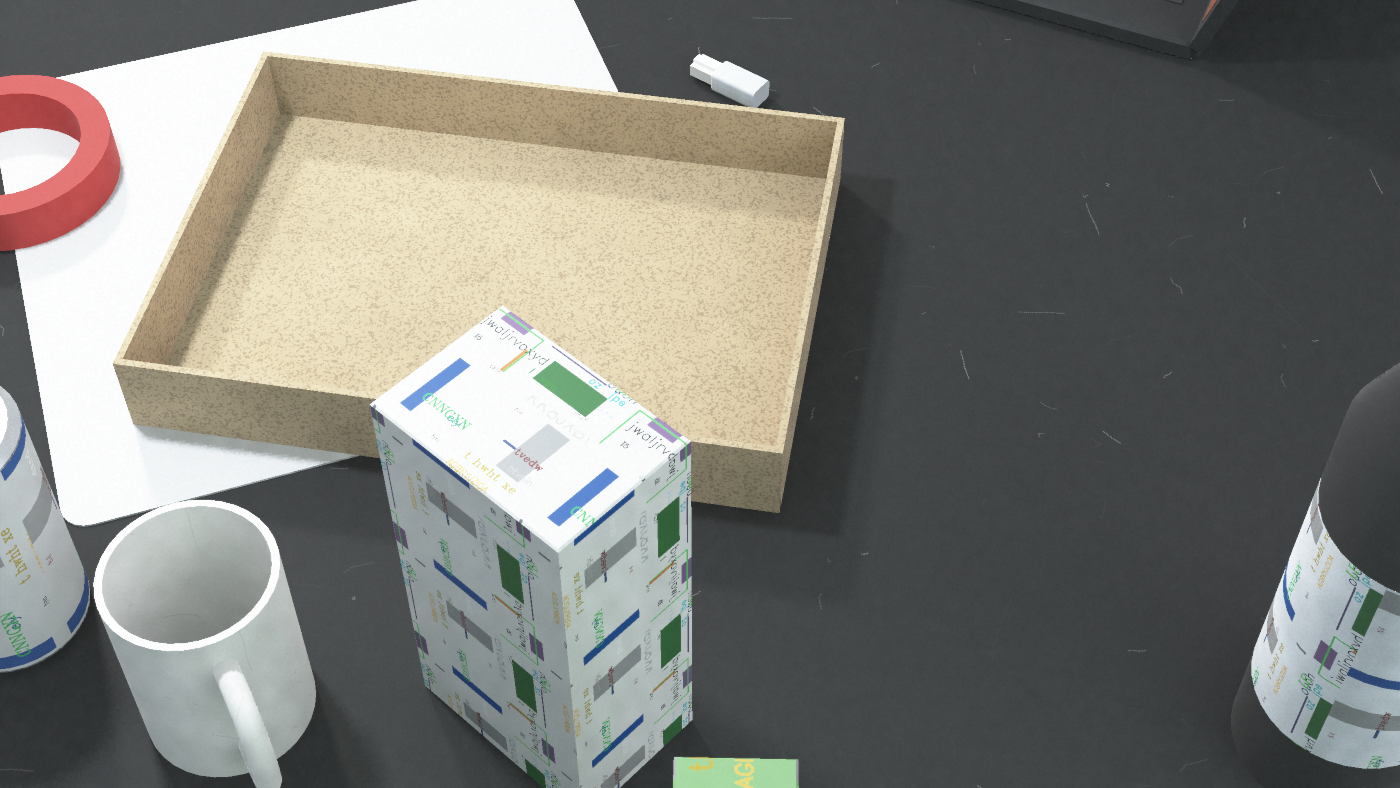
farther item, the mug at <198, 597> vs the plug at <731, 80> - The plug
less depth (the box at <543, 552> vs the point at <30, 232>) - The box at <543, 552>
closest between the point at <1349, 742> and the tray at <474, 220> - The point at <1349, 742>
sensor-to-point at <878, 68> distance - 107.4 cm
est. distance the point at <801, 694> to the plug at <731, 80> - 37.1 cm
estimated depth of the point at <488, 605> - 71.5 cm
the point at <1238, 660> depth from viewpoint - 83.0 cm
the point at <801, 694> distance from viewpoint - 82.0 cm
